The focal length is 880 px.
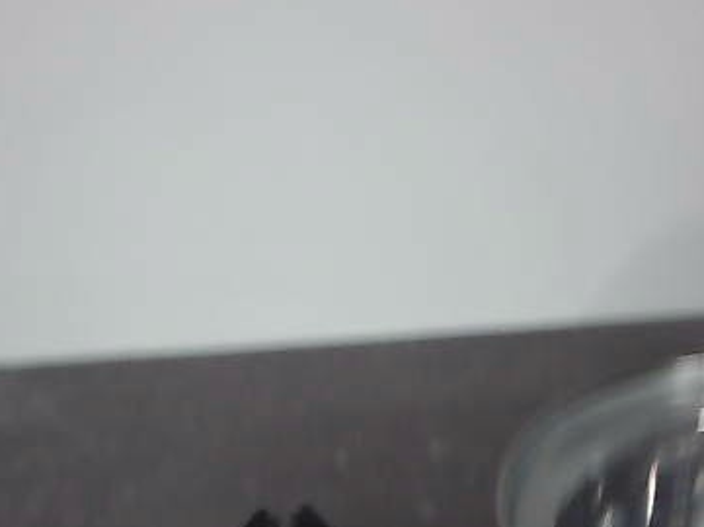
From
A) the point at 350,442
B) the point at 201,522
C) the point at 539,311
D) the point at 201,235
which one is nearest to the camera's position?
the point at 201,522

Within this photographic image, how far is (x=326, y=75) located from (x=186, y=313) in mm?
238

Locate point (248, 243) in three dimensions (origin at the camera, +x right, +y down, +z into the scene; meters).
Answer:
(-0.089, -0.018, 0.758)

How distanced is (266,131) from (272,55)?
6.0cm

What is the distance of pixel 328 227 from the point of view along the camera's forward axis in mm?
760

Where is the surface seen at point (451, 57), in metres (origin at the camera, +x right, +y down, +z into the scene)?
(0.078, -0.162, 0.721)

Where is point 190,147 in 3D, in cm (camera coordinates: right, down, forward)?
(-13.3, -9.5, 72.5)

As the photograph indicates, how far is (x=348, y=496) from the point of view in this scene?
0.55 metres

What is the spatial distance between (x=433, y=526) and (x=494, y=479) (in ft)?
0.21

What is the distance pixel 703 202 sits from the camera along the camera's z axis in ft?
2.57

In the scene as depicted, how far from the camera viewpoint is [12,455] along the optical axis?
0.62 m

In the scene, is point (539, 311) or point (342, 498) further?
point (539, 311)

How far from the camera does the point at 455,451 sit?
603 mm

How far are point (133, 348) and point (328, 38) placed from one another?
0.32 metres

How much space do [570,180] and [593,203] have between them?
0.101 ft

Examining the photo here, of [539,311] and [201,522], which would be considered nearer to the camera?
[201,522]

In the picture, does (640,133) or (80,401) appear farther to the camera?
(640,133)

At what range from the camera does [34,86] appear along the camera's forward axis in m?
0.70

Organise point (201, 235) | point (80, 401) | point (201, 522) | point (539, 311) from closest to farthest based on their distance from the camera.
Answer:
point (201, 522), point (80, 401), point (201, 235), point (539, 311)

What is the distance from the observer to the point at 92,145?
28.27 inches

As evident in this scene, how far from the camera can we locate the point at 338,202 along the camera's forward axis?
0.75 metres

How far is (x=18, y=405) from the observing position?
2.306 feet

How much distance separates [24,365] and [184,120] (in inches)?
10.56
